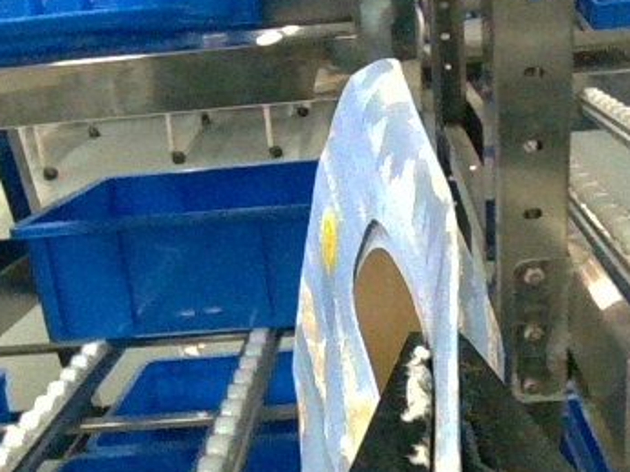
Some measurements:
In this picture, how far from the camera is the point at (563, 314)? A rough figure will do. approximately 52 centimetres
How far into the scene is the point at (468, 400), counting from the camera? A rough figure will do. approximately 8 centimetres
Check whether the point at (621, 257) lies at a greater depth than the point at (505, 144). yes
